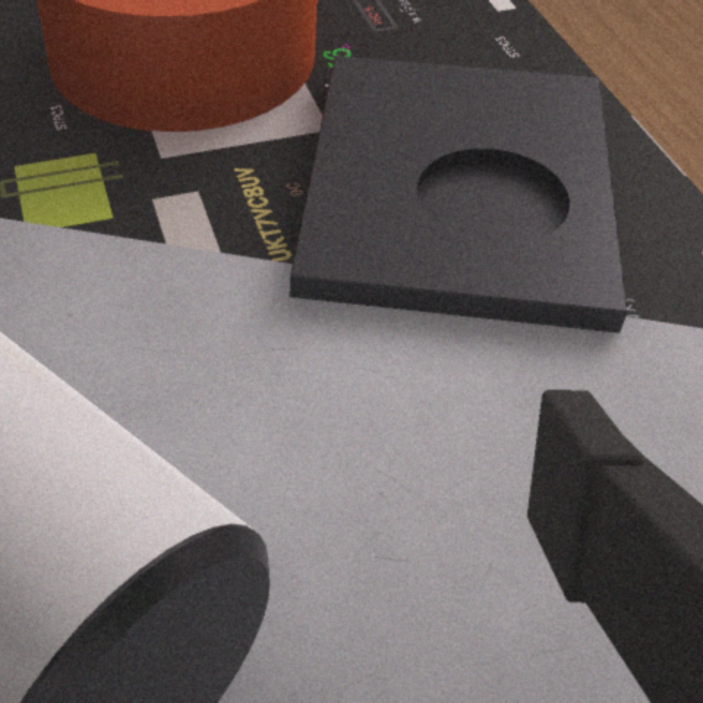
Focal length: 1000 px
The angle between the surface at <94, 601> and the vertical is 83 deg.
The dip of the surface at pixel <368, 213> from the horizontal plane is 0 deg.
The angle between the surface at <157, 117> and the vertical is 0 deg.
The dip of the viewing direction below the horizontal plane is 48 deg.
